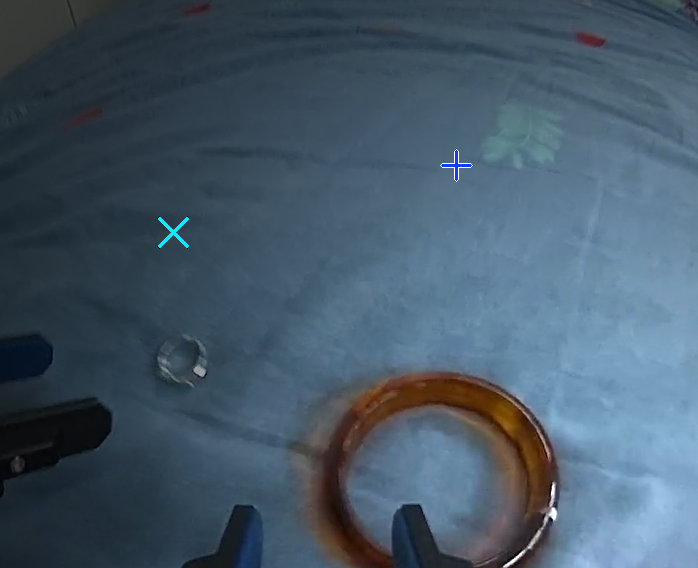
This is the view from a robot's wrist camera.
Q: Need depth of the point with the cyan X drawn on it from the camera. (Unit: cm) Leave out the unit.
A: 23.1
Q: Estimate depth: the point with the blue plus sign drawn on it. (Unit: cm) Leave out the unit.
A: 26.3
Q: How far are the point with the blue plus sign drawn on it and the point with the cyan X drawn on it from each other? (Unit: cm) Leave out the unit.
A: 15.5
